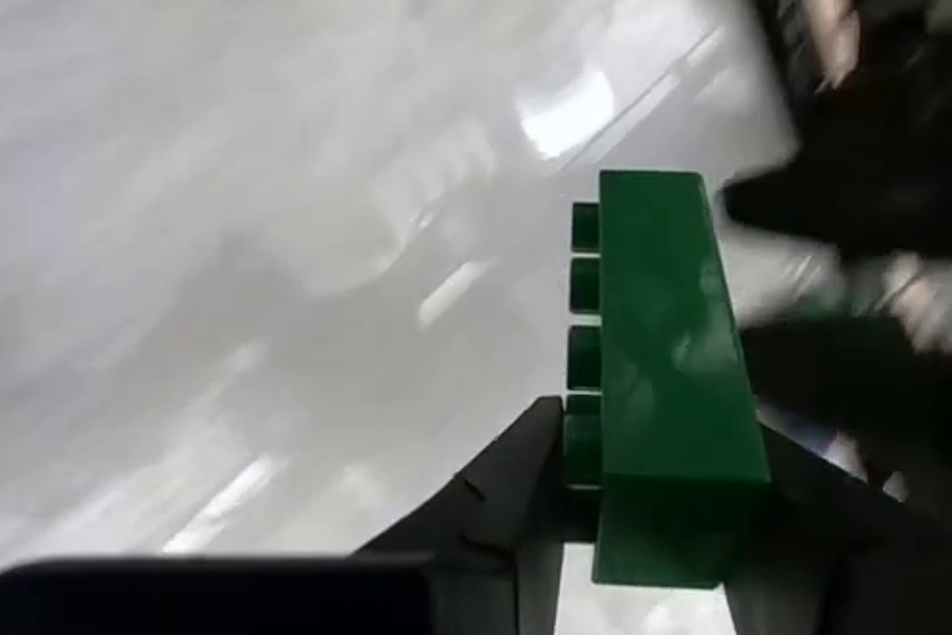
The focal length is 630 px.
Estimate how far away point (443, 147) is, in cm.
25.9
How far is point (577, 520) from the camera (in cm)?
8.5
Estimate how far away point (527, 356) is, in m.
0.288
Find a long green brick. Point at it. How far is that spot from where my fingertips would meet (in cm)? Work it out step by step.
Where the fingertips would meet: at (620, 434), depth ≈ 10.9 cm
Long green brick: at (660, 412), depth ≈ 7.7 cm
Forward = object depth − fingertip depth = 7.7 − 10.9 = -3.2 cm
Right of the fingertips ≈ 0.2 cm
Down from the fingertips ≈ -0.8 cm
Total distance = √(forward² + right² + down²) = √((-3.2)² + 0.2² + (-0.8)²) = 3.3 cm
